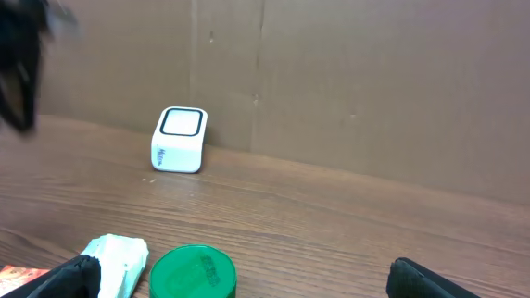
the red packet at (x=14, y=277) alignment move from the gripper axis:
Left by 22 cm / down by 15 cm.
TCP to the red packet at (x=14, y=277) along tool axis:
14 cm.
